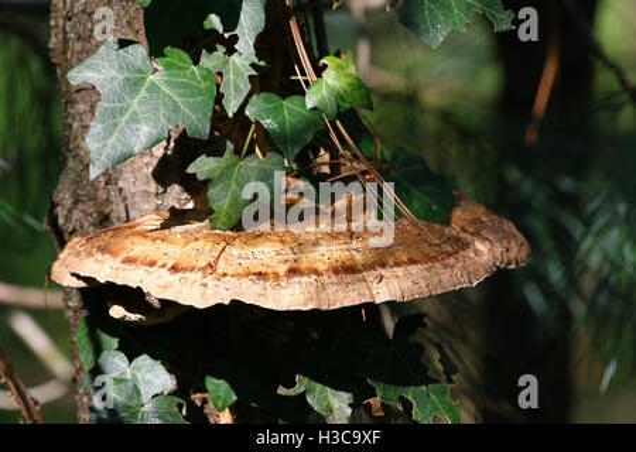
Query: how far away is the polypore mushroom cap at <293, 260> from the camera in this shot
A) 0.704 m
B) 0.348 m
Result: B) 0.348 m
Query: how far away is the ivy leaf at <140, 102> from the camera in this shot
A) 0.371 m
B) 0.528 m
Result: A) 0.371 m
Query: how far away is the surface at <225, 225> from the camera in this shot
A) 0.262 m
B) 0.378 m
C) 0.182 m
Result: B) 0.378 m
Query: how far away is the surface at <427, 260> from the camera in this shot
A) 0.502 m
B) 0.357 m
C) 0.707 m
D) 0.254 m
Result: B) 0.357 m
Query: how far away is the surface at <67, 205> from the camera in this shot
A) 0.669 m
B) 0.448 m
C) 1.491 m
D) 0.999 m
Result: B) 0.448 m
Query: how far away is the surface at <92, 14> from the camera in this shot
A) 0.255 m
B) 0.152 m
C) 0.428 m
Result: C) 0.428 m
